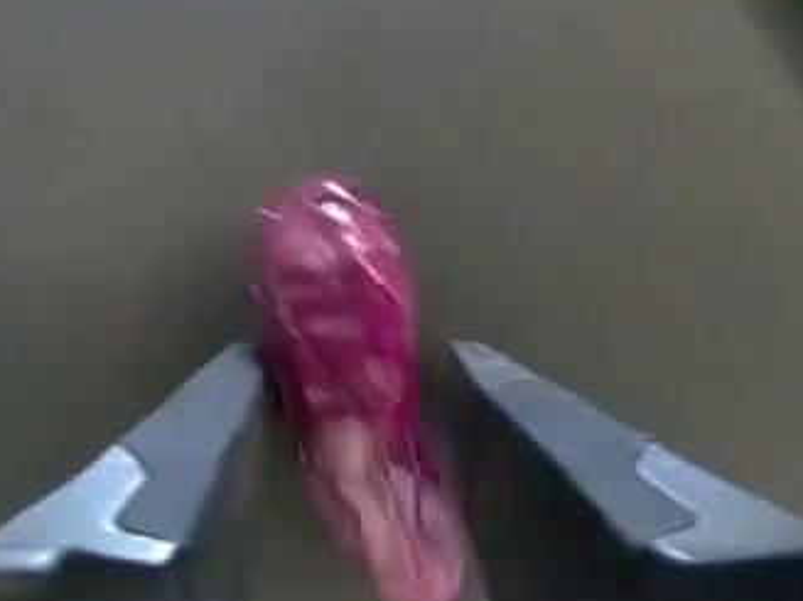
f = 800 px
### Estimate how far the purple vegetable at pixel (x=357, y=403) sits to the left or right of the gripper tips. Give it in millimeters.
left: 4 millimeters

